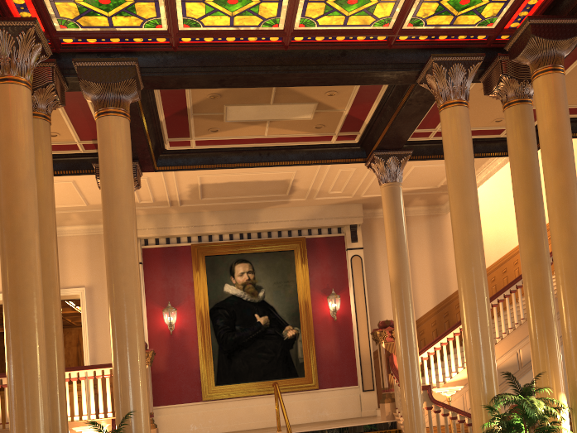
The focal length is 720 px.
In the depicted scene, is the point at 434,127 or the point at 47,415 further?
the point at 434,127

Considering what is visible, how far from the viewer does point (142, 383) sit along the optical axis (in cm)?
761

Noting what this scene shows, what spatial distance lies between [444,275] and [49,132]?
10880mm

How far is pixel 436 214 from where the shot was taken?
56.5 ft

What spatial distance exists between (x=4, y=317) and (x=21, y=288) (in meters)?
0.32

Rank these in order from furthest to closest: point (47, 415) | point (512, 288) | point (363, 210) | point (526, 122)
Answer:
point (363, 210) → point (512, 288) → point (526, 122) → point (47, 415)

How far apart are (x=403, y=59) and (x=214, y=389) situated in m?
8.97

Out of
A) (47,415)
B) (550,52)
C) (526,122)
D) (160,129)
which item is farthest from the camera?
(160,129)

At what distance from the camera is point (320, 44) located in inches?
349

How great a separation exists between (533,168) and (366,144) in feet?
12.9

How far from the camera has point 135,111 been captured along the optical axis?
9631 mm

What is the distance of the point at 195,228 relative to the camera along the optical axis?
52.3 ft

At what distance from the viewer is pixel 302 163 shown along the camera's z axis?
12.2 metres

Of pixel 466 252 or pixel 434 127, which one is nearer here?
pixel 466 252

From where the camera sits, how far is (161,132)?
440 inches

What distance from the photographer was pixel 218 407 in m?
15.4

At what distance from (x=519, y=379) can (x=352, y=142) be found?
524cm

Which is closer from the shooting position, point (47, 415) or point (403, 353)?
point (47, 415)

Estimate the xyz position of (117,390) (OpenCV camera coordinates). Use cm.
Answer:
(-177, 182, 755)

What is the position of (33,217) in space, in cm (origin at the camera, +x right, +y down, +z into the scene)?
(-240, 3, 715)

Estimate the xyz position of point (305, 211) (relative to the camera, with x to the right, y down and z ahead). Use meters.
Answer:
(0.39, -0.09, 16.26)

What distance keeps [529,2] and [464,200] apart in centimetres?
226

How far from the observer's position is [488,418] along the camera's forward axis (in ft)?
25.5
